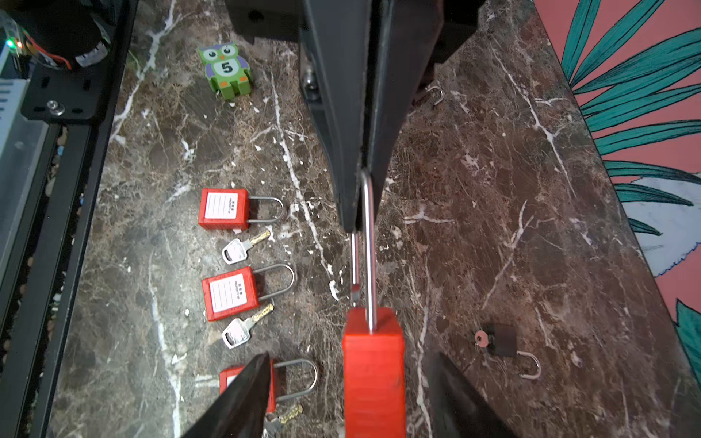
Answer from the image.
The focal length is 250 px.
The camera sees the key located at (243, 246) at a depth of 27.3 centimeters.
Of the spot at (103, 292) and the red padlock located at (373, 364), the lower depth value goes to the red padlock located at (373, 364).
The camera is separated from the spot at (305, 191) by 30.5 centimeters.
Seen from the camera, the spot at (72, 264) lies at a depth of 24.2 centimeters.
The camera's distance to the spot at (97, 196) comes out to 26.4 centimeters.
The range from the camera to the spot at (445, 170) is 35.0 centimeters.
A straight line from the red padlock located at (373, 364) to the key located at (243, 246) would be 22.9 centimeters long.
